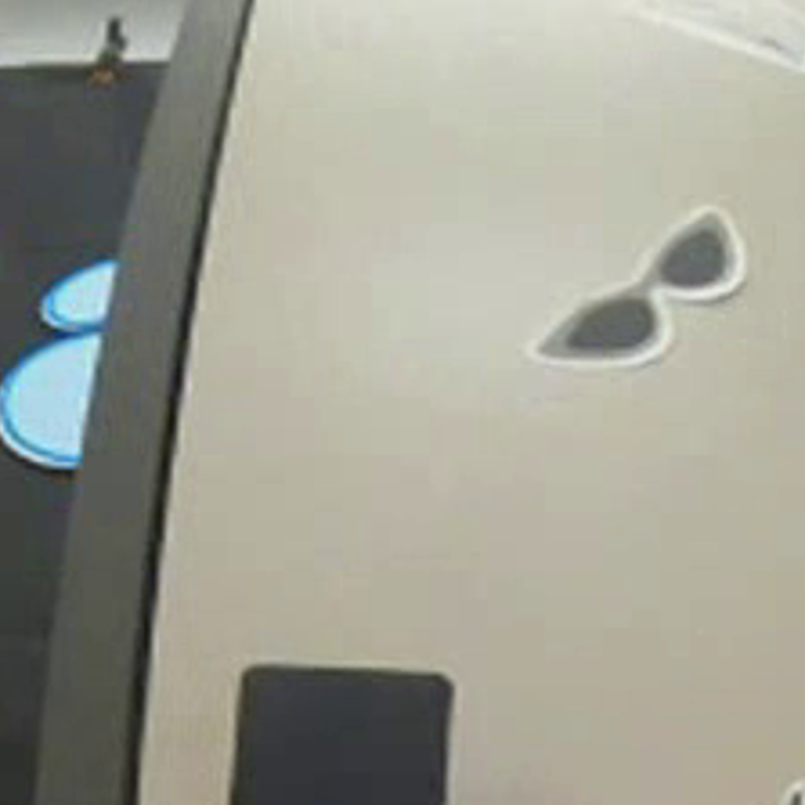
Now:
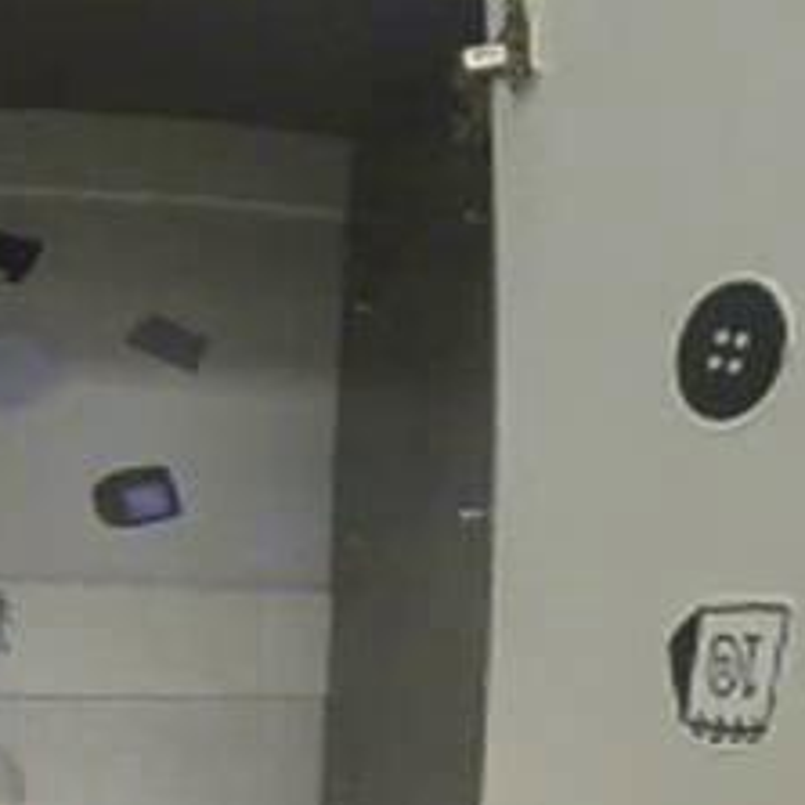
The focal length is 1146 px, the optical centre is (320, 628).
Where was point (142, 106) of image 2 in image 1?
hidden
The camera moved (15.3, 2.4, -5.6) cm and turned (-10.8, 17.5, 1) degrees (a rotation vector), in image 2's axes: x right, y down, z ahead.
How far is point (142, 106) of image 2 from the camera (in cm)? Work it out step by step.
In image 1: hidden, so can't triangulate
Estimated depth ~ 62.7 cm
